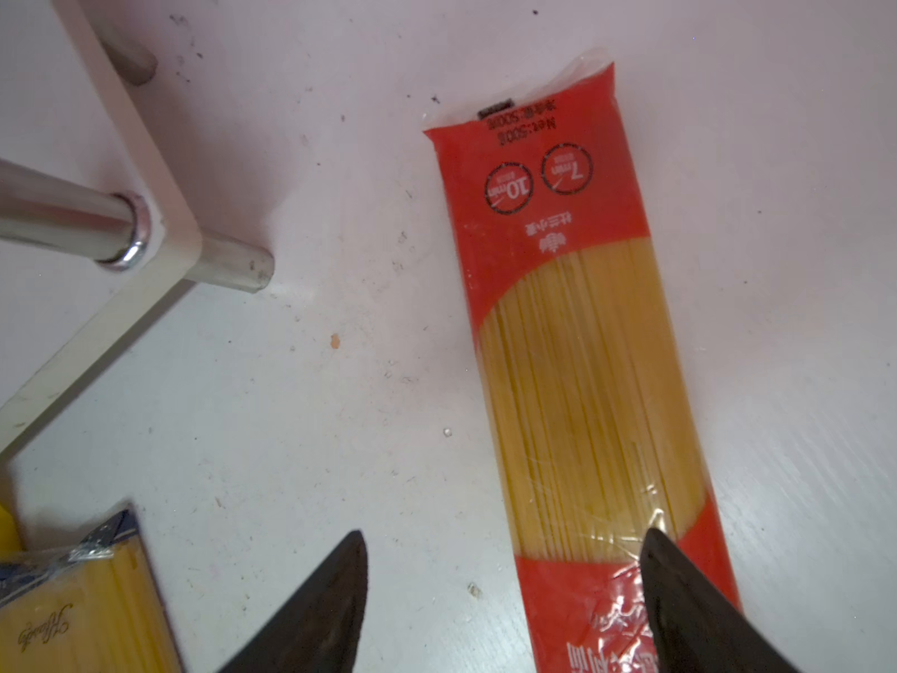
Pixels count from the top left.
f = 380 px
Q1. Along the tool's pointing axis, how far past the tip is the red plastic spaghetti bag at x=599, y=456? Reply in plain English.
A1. The red plastic spaghetti bag at x=599, y=456 lies ahead of the gripper tips, along the gripper axis, by 4.8 centimeters.

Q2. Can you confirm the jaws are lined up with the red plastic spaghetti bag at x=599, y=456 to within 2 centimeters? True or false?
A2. False.

